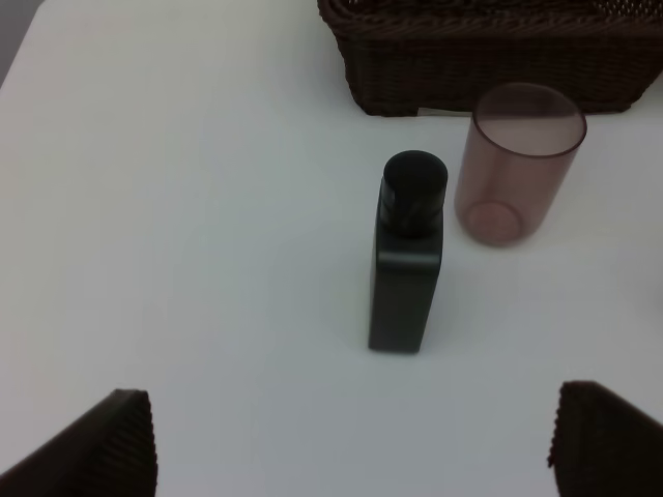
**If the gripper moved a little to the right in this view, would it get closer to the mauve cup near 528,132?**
yes

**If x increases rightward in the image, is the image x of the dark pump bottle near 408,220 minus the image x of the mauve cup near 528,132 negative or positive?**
negative

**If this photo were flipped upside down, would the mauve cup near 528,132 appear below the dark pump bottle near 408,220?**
yes

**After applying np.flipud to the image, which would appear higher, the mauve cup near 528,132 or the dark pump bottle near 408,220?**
the dark pump bottle

